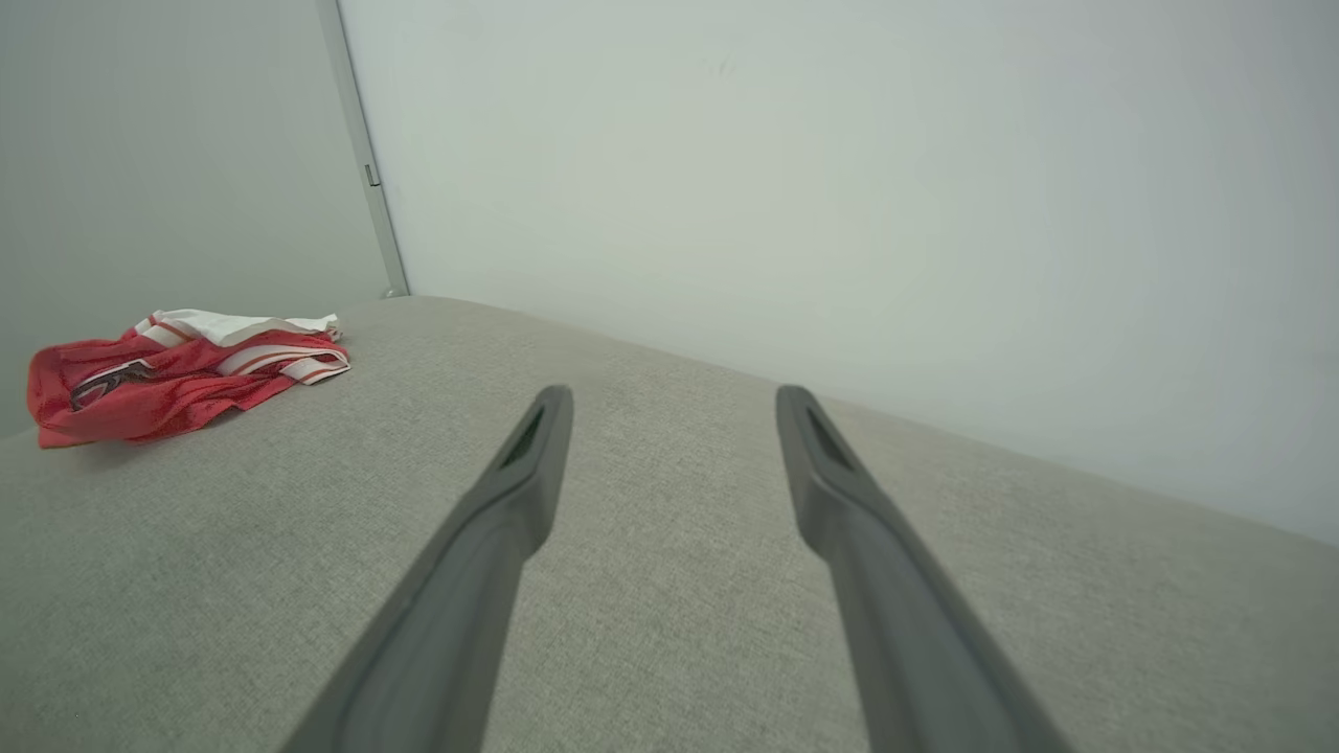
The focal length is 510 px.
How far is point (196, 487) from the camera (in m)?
0.31
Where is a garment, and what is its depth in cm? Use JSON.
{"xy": [137, 388], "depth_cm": 34.2}
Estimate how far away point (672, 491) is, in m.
0.31
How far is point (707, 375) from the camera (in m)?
0.47
